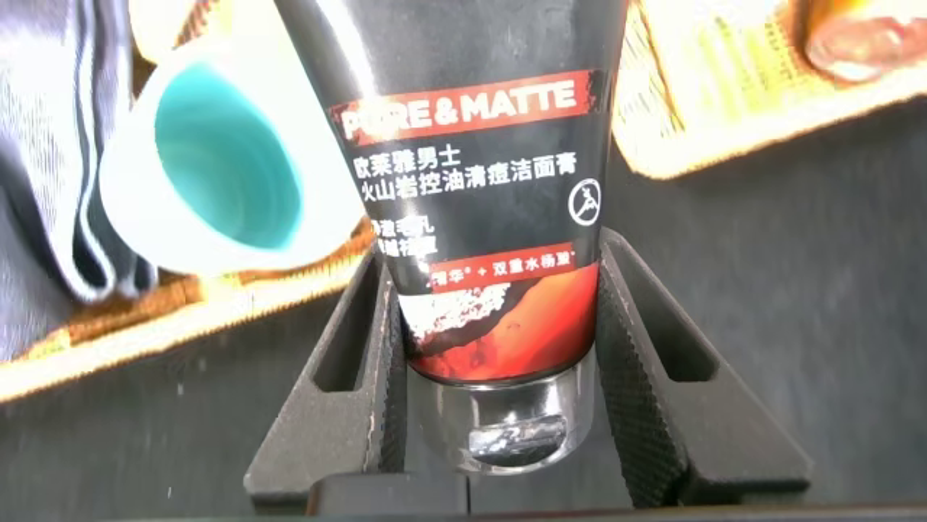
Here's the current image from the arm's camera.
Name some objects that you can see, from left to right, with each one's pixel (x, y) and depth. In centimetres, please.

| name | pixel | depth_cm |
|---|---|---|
| dark gray cloth | [65, 70] | 20.3 |
| yellow towel | [703, 83] | 28.1 |
| orange plastic bottle | [848, 39] | 26.2 |

